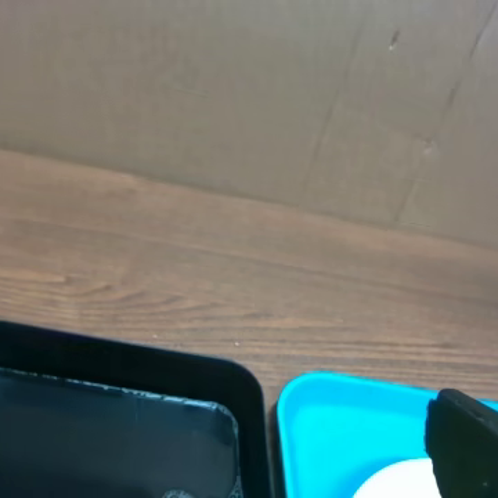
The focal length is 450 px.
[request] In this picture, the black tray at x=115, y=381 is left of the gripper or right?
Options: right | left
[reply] left
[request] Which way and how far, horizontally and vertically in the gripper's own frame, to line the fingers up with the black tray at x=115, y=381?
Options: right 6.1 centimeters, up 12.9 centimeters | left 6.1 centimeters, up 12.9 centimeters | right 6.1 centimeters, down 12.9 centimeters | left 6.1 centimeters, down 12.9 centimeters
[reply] left 6.1 centimeters, down 12.9 centimeters
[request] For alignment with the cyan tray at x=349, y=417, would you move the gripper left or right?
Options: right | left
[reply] right
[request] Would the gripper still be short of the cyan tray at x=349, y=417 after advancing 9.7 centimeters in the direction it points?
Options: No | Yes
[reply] Yes
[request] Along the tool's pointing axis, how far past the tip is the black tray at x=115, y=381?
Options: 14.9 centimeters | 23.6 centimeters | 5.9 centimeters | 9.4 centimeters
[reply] 14.9 centimeters
